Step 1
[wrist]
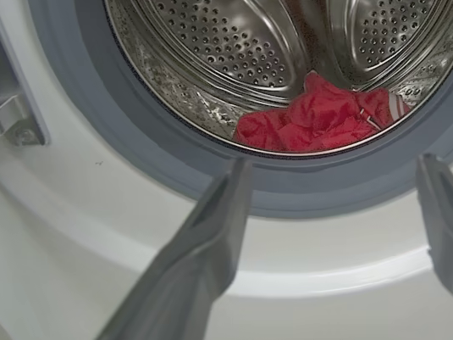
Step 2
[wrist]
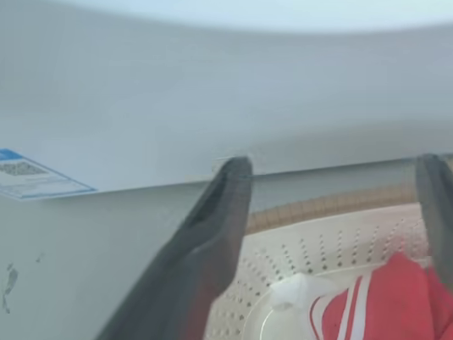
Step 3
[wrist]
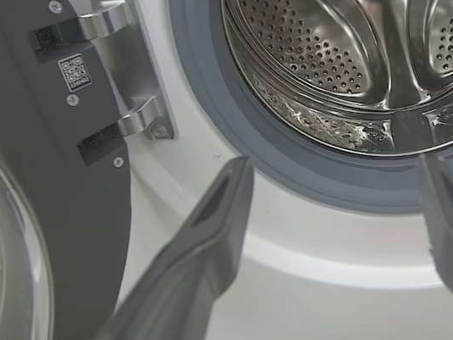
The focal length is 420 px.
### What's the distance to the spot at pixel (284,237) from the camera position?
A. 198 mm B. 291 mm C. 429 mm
C

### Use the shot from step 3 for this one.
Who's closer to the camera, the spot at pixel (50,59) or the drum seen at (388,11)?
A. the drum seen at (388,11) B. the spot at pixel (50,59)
B

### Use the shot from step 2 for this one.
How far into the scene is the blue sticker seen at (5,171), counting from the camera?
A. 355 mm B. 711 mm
A

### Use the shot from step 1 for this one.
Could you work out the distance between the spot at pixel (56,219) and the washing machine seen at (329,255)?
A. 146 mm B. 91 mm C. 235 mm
C

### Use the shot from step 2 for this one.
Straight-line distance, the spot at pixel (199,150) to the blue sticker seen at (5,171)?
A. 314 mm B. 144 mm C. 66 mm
B

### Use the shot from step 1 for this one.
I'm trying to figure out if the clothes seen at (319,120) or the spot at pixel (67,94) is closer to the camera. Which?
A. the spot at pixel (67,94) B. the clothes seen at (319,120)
A

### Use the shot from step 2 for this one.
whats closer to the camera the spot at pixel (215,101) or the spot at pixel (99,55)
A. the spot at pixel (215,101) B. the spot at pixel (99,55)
B

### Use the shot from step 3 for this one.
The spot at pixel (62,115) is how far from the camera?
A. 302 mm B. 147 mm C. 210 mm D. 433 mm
A

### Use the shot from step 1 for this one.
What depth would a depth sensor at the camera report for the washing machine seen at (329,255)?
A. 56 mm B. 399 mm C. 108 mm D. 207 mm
B

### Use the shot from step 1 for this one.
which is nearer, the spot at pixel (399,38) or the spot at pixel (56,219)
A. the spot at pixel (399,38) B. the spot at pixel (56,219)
B

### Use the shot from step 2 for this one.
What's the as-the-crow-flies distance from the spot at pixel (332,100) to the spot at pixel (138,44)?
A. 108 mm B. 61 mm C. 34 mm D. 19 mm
A

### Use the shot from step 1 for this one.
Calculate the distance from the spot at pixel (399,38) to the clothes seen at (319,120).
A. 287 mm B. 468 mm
A

